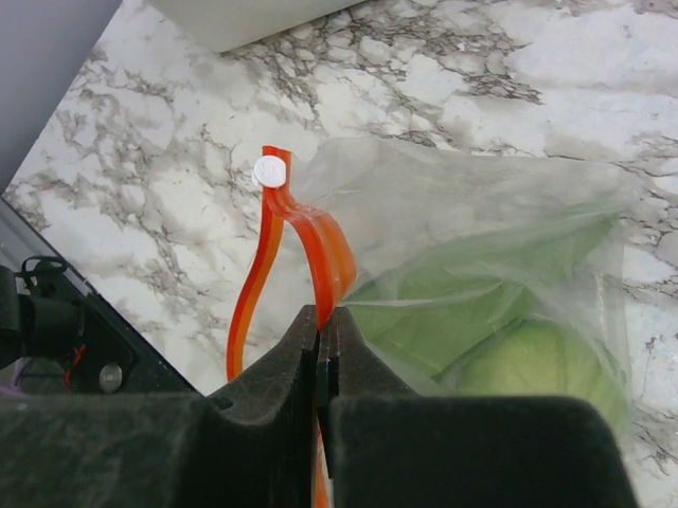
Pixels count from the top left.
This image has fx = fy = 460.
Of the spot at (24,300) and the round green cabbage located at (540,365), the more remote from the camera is the spot at (24,300).
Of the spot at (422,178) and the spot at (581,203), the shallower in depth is the spot at (581,203).
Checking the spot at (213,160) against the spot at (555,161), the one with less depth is the spot at (555,161).
